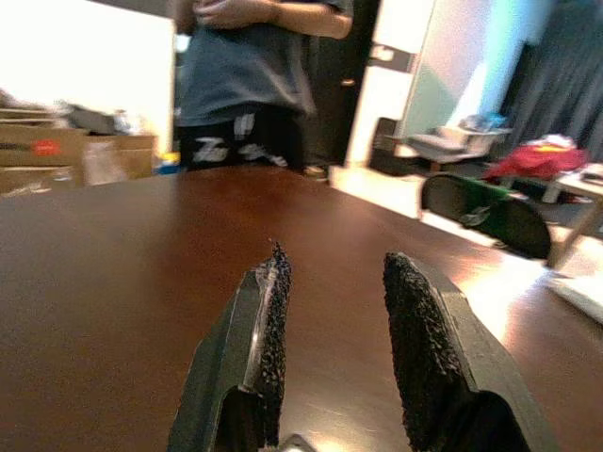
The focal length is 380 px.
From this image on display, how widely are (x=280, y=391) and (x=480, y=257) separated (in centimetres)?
59.1

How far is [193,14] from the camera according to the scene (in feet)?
2.681

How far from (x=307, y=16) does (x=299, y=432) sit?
32.58 inches

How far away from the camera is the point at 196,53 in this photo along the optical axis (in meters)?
0.836

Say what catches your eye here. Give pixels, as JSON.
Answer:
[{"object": "person", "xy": [247, 75]}]

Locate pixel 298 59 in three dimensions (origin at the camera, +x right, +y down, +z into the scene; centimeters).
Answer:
(-0.6, -37.9, 87.2)

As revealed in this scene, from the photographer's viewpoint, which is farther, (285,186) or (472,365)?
(285,186)

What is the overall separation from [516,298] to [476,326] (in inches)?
19.12

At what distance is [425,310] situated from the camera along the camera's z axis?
0.272 ft

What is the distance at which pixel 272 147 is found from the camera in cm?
89.6

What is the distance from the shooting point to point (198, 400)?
68 mm

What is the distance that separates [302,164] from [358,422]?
72.6cm

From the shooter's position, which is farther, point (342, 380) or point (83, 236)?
point (83, 236)

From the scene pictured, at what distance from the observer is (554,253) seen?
0.915 m

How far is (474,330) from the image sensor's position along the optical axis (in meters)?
0.077

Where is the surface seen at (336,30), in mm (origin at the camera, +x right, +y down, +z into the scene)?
(84, -452, 881)

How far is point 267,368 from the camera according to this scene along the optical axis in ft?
0.241

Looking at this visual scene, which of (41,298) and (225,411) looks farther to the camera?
(41,298)
